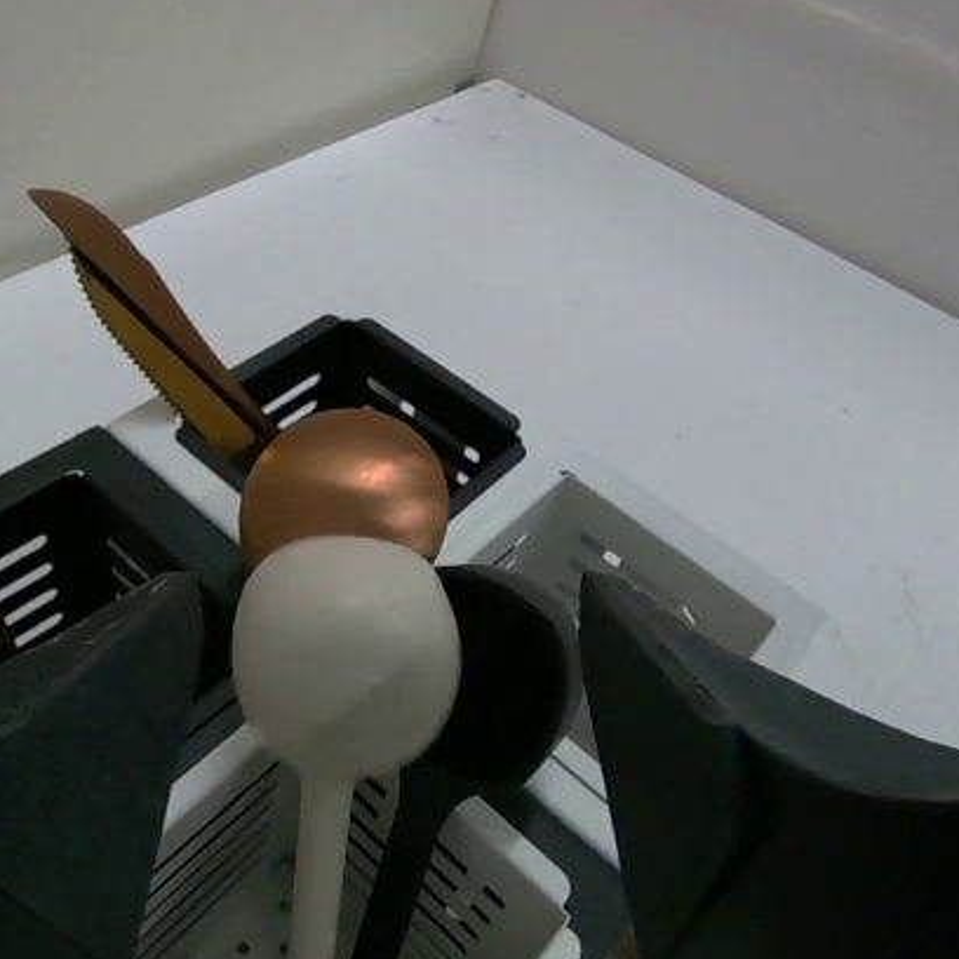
Sliding the black spoon at column 504, row 673 straight sideways in the image until it meets the cream spoon at column 344, row 649, which direction would it travel: left or right?
(1) right
(2) left
(2) left
If a tool sweeps the copper spoon at column 344, row 485 rightward in the camera image, does the copper spoon at column 344, row 485 get closer to the black spoon at column 504, row 673?
(1) yes
(2) no
(1) yes
